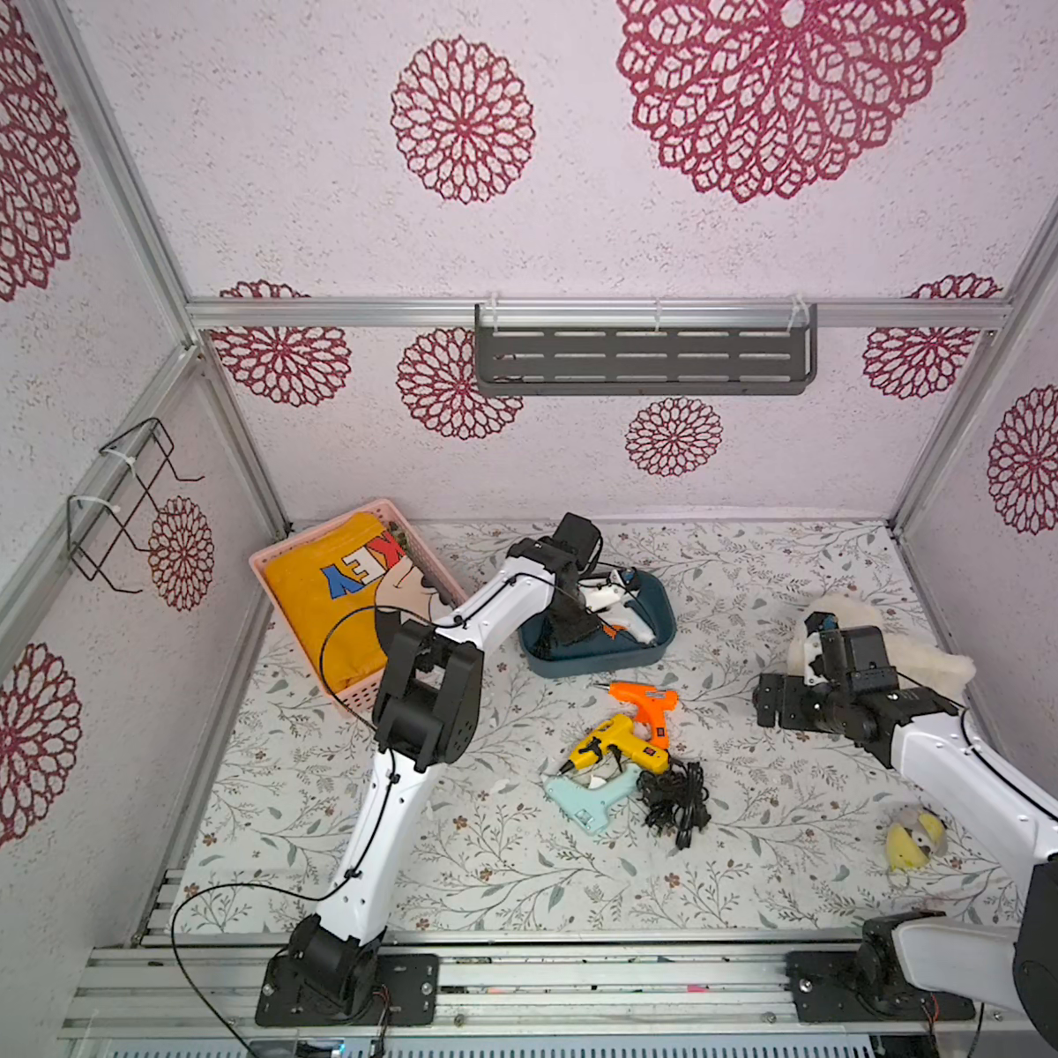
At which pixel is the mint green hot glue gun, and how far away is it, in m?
(588, 806), 0.878 m
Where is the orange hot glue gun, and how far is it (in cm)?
(651, 704), 97.9 cm
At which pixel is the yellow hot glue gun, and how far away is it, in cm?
(616, 734), 94.0 cm
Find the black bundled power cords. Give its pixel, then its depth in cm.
(675, 800), 87.4 cm
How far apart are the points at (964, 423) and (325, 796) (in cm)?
115.2
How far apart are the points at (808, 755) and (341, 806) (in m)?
0.662
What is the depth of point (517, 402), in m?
1.095
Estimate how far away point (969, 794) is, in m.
0.526
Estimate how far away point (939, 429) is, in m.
1.117
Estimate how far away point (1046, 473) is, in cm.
92.4
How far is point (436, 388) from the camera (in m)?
1.070
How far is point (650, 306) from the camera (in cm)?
94.1
